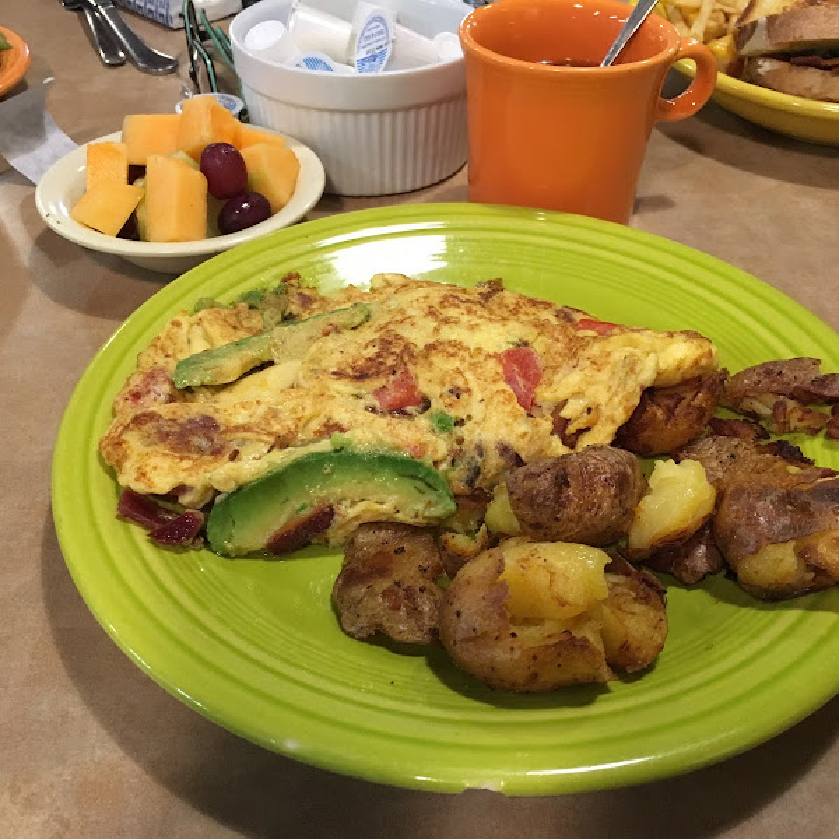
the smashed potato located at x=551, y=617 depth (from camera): 322 mm
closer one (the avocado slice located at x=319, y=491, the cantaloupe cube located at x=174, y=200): The avocado slice
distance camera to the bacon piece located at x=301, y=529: 361 mm
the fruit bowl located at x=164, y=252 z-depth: 468 mm
